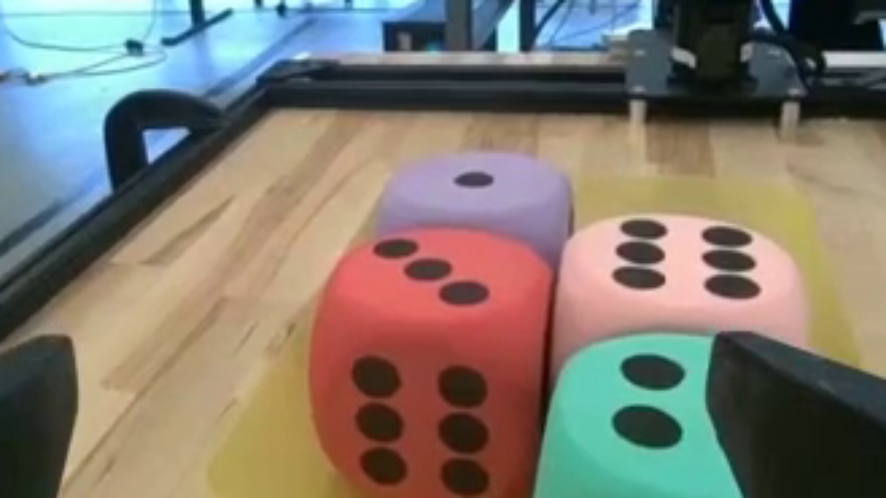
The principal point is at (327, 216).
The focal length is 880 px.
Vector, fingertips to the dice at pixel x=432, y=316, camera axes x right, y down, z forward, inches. [1.0, 0.5, 6.9]
